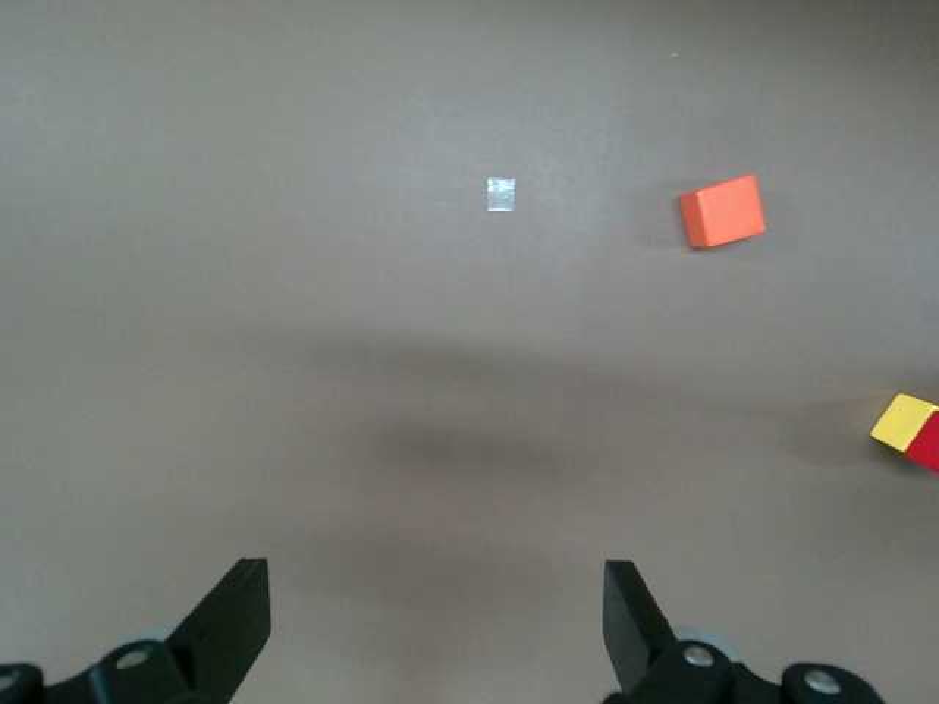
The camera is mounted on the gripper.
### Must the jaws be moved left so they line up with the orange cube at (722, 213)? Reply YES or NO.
NO

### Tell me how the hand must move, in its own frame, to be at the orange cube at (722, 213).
22.0 cm right; 15.7 cm up; 33.0 cm forward

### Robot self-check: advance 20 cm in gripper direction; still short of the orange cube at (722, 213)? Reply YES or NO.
YES

